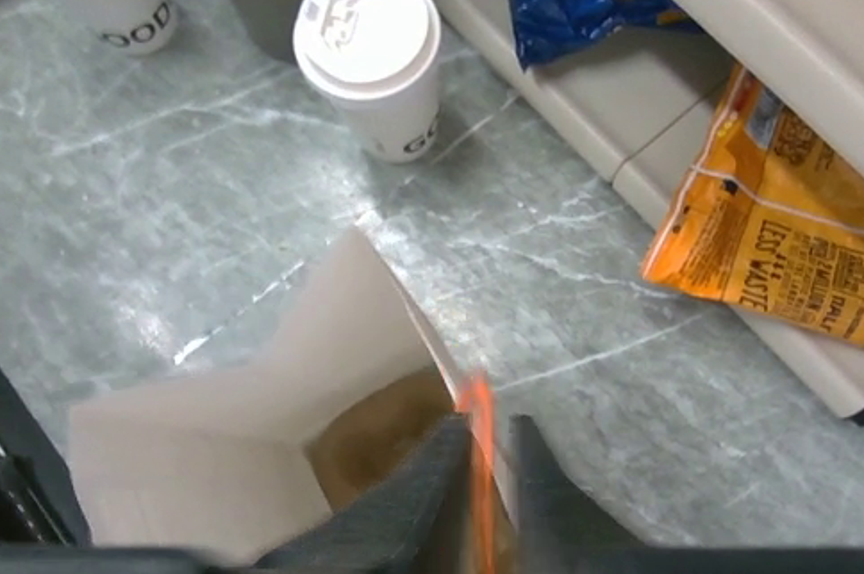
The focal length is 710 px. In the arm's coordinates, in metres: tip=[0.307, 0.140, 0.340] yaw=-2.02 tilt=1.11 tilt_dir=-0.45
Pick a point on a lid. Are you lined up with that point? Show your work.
Lid: pixel (365, 31)
Spot straight below the gripper: (515, 486)
Error right in the image ≈ -0.087 m
Error up in the image ≈ 0.261 m
Image right, in the arm's axes = (cos(yaw), sin(yaw)) = (cos(-2.02), sin(-2.02)) = (-0.434, -0.901)
Image up, in the arm's axes = (-sin(yaw), cos(yaw)) = (0.901, -0.434)
Move = error right × image right + error up × image up = -0.087 × (-0.434, -0.901) + 0.261 × (0.901, -0.434) = (0.273, -0.035) m
Target = tip + move = (0.307, 0.140) + (0.273, -0.035) = (0.580, 0.105) m
Distance to move = √(0.273² + (-0.035)²) = 0.275 m
Lined up (within 0.02 m)? 0.275 ≥ 0.02, so no
